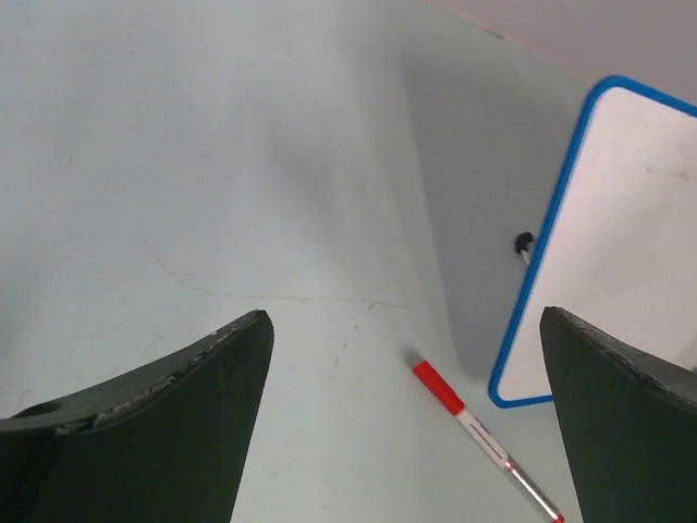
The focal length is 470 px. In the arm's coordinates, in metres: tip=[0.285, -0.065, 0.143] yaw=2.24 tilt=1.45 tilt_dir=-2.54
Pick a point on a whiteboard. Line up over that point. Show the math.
Whiteboard: pixel (681, 190)
Where the gripper would land: (282, 418)
Offset right in the image ≈ 0.208 m
Offset up in the image ≈ 0.143 m
Image right, in the arm's axes = (cos(yaw), sin(yaw)) = (cos(2.24), sin(2.24)) = (-0.620, 0.784)
Image up, in the arm's axes = (-sin(yaw), cos(yaw)) = (-0.784, -0.620)
Move = offset right × image right + offset up × image up = 0.208 × (-0.620, 0.784) + 0.143 × (-0.784, -0.620) = (-0.241, 0.074) m
Target = tip + move = (0.285, -0.065) + (-0.241, 0.074) = (0.044, 0.009) m
Length of the move = √((-0.241)² + 0.074²) = 0.252 m
Lined up already (within 0.02 m)? 0.252 ≥ 0.02, so no
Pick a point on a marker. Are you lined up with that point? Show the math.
Marker: pixel (422, 367)
Where the gripper would land: (282, 418)
Offset right in the image ≈ 0.083 m
Offset up in the image ≈ 0.041 m
Image right, in the arm's axes = (cos(yaw), sin(yaw)) = (cos(2.24), sin(2.24)) = (-0.620, 0.784)
Image up, in the arm's axes = (-sin(yaw), cos(yaw)) = (-0.784, -0.620)
Move = offset right × image right + offset up × image up = 0.083 × (-0.620, 0.784) + 0.041 × (-0.784, -0.620) = (-0.084, 0.040) m
Target = tip + move = (0.285, -0.065) + (-0.084, 0.040) = (0.201, -0.025) m
Length of the move = √((-0.084)² + 0.040²) = 0.093 m
Lined up (within 0.02 m)? 0.093 ≥ 0.02, so no
